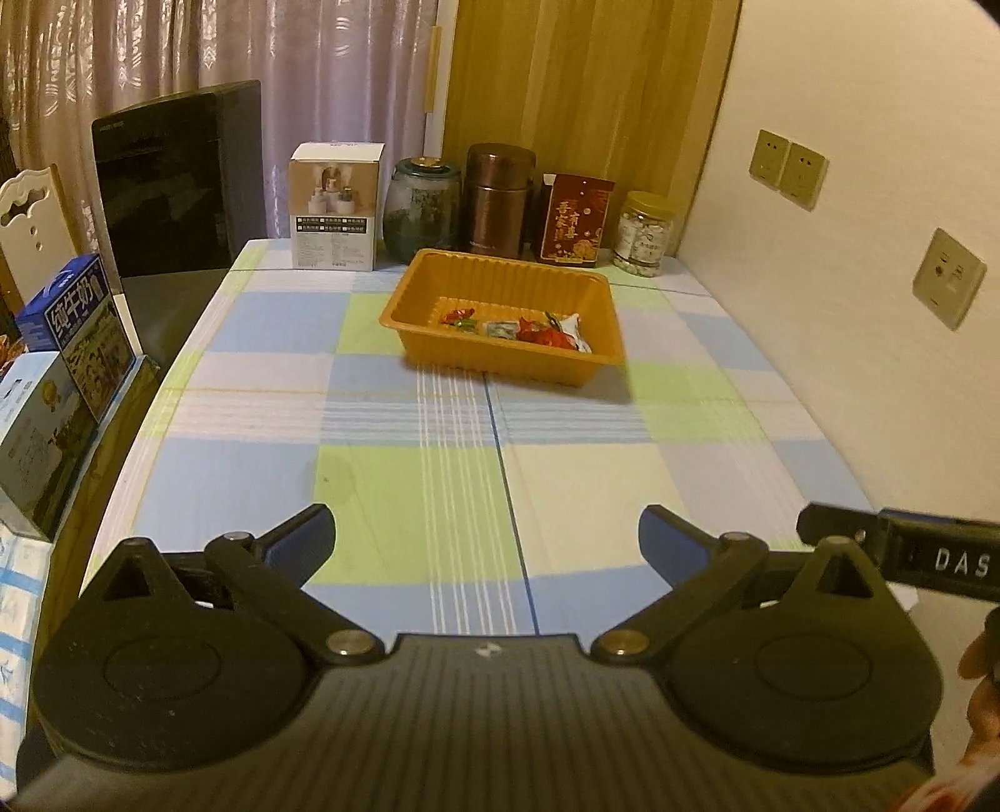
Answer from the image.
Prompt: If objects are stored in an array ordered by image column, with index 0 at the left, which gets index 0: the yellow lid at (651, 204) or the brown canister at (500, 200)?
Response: the brown canister

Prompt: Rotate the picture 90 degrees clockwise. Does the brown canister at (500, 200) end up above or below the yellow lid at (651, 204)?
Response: above

